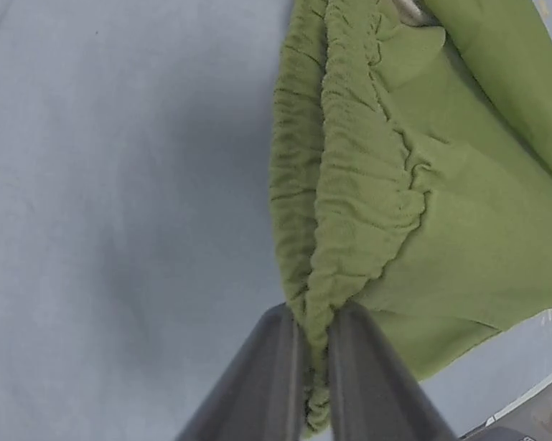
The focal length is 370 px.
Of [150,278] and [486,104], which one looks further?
[486,104]

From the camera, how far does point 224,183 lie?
151mm

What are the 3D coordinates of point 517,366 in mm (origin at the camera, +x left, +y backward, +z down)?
(-225, -318, 154)

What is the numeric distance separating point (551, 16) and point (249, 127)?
49.7cm

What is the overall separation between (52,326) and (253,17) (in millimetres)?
147

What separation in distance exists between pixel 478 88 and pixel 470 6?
0.059m

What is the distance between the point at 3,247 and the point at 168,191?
0.199 ft

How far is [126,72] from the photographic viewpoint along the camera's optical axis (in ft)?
0.410

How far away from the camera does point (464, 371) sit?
26.0 cm

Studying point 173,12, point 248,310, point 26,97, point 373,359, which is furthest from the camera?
point 248,310

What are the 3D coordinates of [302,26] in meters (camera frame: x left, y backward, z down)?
(-0.011, -0.148, -0.085)

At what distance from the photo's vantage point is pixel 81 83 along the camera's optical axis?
117mm

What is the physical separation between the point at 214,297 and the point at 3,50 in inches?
4.68

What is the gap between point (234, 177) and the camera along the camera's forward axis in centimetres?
15.2

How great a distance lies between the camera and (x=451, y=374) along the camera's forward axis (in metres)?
0.250

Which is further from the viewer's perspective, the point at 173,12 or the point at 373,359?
the point at 173,12

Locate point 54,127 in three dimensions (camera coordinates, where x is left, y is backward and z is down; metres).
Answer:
(0.076, -0.115, -0.028)

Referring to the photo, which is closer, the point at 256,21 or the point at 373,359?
the point at 373,359

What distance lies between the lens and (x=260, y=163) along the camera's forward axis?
159 millimetres

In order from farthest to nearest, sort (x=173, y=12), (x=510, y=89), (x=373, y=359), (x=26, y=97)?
(x=510, y=89) → (x=173, y=12) → (x=26, y=97) → (x=373, y=359)

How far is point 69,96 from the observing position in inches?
4.56

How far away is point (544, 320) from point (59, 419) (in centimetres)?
43.2

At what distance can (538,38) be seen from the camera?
0.676 feet
